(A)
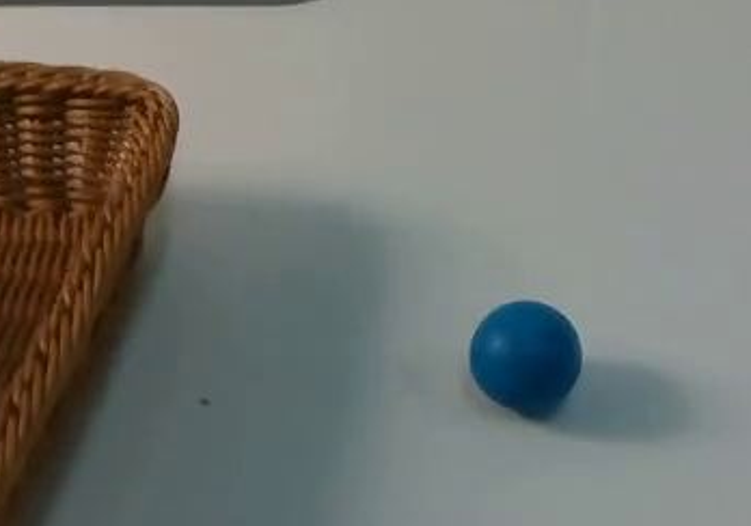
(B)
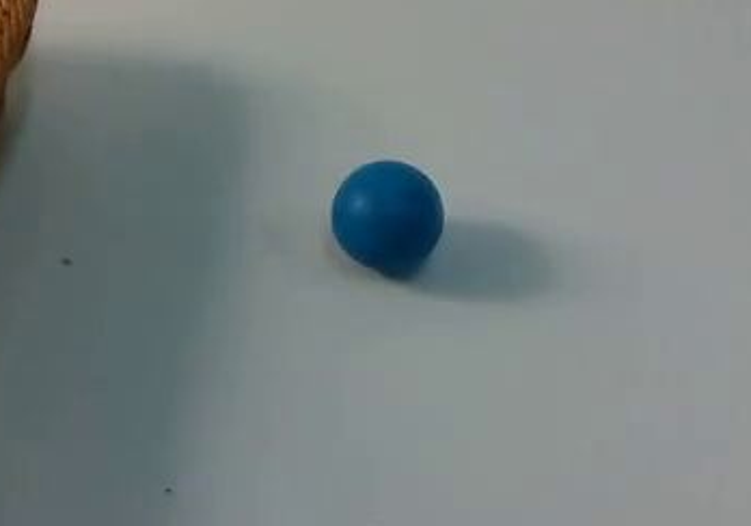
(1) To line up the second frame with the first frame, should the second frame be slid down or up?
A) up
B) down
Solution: B) down
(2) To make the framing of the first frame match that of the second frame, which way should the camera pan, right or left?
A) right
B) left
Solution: A) right
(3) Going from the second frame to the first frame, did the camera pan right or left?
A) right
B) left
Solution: B) left
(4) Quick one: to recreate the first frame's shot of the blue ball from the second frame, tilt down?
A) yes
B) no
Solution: B) no
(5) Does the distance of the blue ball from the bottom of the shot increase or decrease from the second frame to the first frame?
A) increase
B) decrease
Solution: B) decrease
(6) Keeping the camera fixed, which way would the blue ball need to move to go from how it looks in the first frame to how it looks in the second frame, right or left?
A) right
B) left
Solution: B) left
